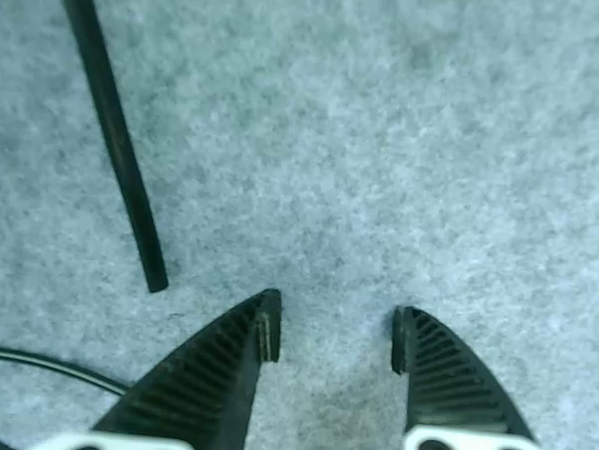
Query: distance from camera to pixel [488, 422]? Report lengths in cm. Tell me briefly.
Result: 8.1 cm or so.
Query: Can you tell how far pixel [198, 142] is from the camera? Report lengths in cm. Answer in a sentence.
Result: I'd say 13.7 cm.
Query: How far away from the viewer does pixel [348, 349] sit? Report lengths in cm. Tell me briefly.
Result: Roughly 15.7 cm from the viewpoint.
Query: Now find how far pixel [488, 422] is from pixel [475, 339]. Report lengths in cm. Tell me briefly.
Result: About 7.4 cm, straight-line.
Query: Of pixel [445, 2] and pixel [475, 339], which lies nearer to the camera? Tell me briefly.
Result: Pixel [445, 2], it seems.
